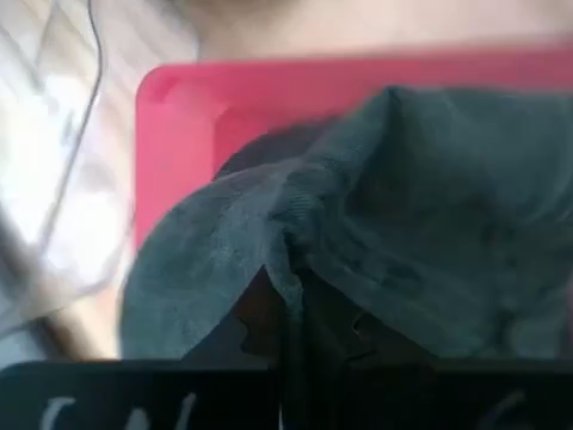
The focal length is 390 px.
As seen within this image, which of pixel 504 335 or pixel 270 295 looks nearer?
pixel 270 295

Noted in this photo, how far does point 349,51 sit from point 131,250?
215 millimetres

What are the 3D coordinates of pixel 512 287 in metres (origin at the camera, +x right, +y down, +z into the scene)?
(0.111, 0.036, 0.200)

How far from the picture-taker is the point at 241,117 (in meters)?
0.262

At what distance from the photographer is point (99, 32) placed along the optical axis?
29.4 centimetres

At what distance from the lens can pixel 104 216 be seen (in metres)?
0.309

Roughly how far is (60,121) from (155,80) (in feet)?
0.499

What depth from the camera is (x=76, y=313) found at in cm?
32.9

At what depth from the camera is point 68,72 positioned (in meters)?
0.307

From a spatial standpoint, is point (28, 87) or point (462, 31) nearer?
point (462, 31)

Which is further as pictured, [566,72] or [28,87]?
[28,87]

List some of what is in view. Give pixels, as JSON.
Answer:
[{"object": "red tray", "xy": [178, 108]}]

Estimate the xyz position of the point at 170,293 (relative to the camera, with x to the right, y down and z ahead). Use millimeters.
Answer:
(-43, 29, 140)

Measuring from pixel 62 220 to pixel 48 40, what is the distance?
0.155 meters

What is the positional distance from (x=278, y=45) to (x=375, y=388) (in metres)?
0.239

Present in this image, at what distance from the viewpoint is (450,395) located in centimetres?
3.7

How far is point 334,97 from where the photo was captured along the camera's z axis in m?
0.237

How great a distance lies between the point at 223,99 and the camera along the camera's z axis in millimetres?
252
